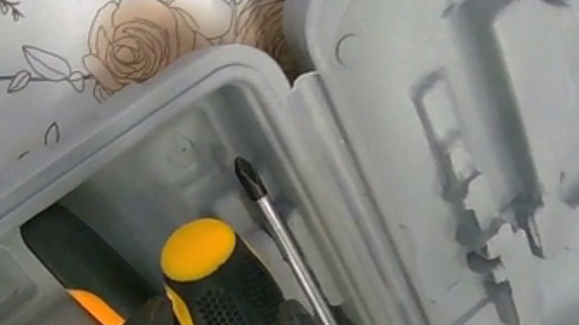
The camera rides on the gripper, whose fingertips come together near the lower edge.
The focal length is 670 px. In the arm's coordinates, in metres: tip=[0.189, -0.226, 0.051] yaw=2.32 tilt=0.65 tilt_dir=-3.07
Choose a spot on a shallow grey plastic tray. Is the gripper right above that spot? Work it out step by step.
Shallow grey plastic tray: at (481, 158)
Where the gripper would land: (204, 295)
Error right in the image ≈ 0.103 m
Error up in the image ≈ 0.016 m
Image right, in the arm's axes = (cos(yaw), sin(yaw)) = (cos(2.32), sin(2.32)) = (-0.681, 0.732)
Image up, in the arm's axes = (-sin(yaw), cos(yaw)) = (-0.732, -0.681)
Move = error right · image right + error up · image up = 0.103 · (-0.681, 0.732) + 0.016 · (-0.732, -0.681) = (-0.082, 0.064) m
Target = tip + move = (0.189, -0.226) + (-0.082, 0.064) = (0.107, -0.162) m
Length of the move = √((-0.082)² + 0.064²) = 0.104 m
Lined up (within 0.02 m)? 0.104 ≥ 0.02, so no
